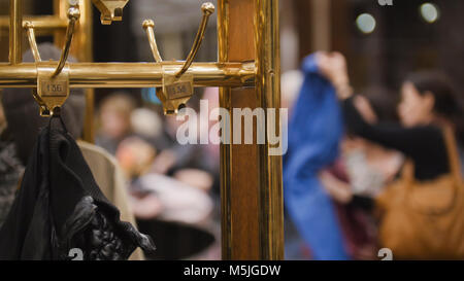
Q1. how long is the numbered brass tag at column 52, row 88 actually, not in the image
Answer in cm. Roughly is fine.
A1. 6 cm end to end.

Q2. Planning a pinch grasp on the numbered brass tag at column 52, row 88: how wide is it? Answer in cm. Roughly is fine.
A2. It measures about 4 cm.

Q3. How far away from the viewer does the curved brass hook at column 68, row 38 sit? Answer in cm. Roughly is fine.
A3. The camera is 95 cm from the curved brass hook at column 68, row 38.

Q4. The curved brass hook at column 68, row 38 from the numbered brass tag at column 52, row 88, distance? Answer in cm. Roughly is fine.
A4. About 7 cm apart.

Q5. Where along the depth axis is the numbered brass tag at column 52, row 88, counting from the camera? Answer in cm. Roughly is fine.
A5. Looks like 98 cm.

